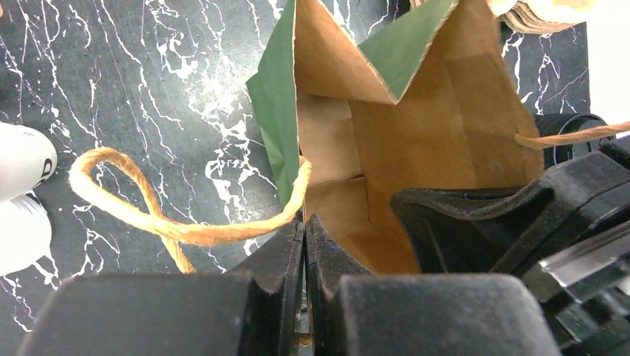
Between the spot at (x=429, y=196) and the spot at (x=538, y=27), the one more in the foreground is the spot at (x=429, y=196).
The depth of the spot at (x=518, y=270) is 9.9 cm.
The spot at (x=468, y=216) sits 12.1 cm from the camera.
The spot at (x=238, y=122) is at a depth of 36.1 cm.
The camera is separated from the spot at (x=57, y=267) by 34.7 cm.
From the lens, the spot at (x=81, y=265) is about 35.2 cm away.
